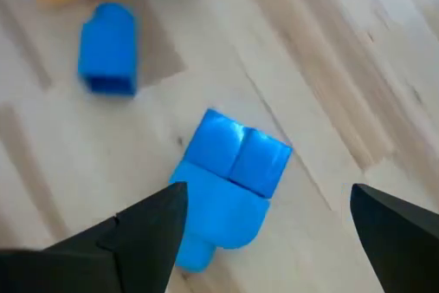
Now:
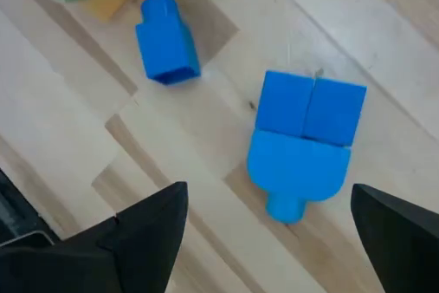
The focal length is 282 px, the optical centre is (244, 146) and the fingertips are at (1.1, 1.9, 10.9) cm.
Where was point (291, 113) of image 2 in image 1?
[223, 154]
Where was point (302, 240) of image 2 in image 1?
out of view
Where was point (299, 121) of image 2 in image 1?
[229, 163]
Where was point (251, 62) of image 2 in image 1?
[190, 101]
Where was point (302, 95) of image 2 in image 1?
[236, 140]
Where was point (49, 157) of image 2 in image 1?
out of view
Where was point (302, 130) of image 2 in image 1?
[229, 173]
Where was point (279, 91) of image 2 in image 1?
[216, 131]
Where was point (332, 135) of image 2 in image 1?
[256, 184]
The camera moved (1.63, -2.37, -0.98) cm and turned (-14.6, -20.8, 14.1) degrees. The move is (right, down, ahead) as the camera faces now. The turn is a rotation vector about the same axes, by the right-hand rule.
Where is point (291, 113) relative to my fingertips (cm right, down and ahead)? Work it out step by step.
Same point in image 1: (223, 154)
Lens distortion: small
Without the rotation = (223, 154) rotated by (14.6, 20.8, -14.1) degrees = (321, 72)
Disparity in y = 72 - 113 = -41 px
Pixels from centre = 72 - 146 = -74 px
Depth = (focal length · move down - pixels from centre · move ahead) / disparity = (282 · (-2.37) - (-74) · (-0.98)) / (-41) = (-668.34 - 72.52) / (-41) = -740.86 / (-41) = 18.1 cm
Right of the camera = (x - centre x) · depth / focal length = (291 - 244) · 18.1 / 282 = 3.0 cm
Down from the camera = (y - centre y) · depth / focal length = (113 - 146) · 18.1 / 282 = -2.1 cm
From the fingertips = (right, down, depth) - fingertips = (3.0, -2.1, 18.1) - (1.1, 1.9, 10.9) = (1.9, -4.0, 7.2) cm
Between the fingers? no
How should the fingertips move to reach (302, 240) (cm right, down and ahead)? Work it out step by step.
Same point in image 1: out of view, so can't triangulate
Depth by eye ≈ 21.3 cm
Right of the camera = (x - centre x) · depth / focal length = (302 - 244) · 21.3 / 282 = 4.4 cm
Down from the camera = (y - centre y) · depth / focal length = (240 - 146) · 21.3 / 282 = 7.1 cm
From the fingertips = (right, down, depth) - fingertips = (4.4, 7.1, 21.3) - (1.1, 1.9, 10.9) = (3.3, 5.2, 10.4) cm
Between the fingers? no
